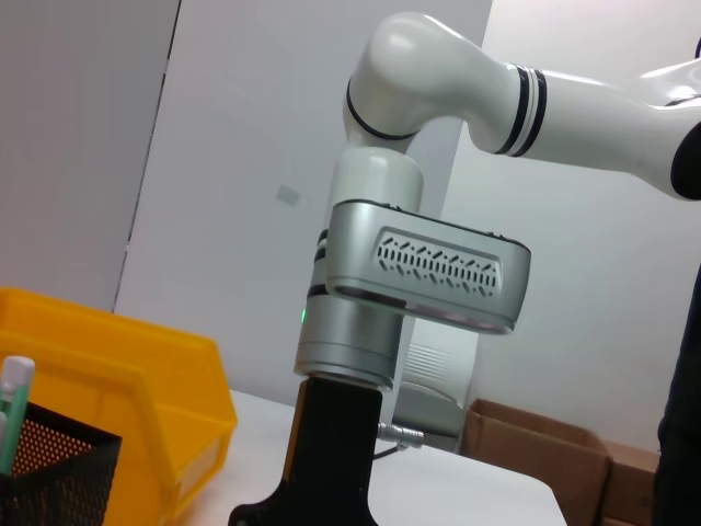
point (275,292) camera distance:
889 millimeters
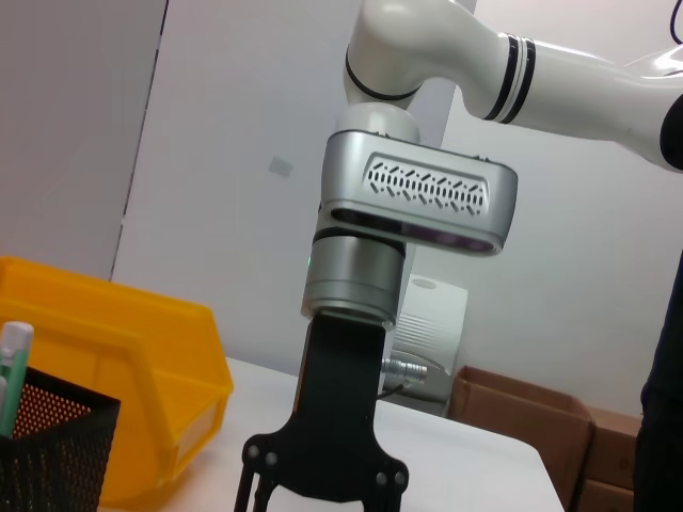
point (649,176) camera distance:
2826 millimeters
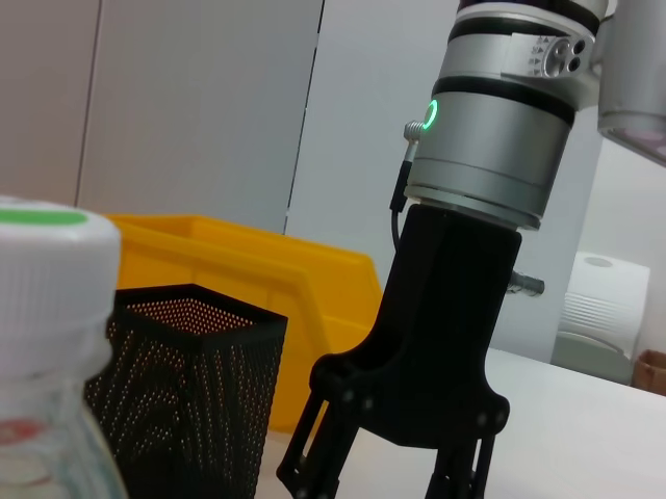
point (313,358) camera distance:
423 millimeters
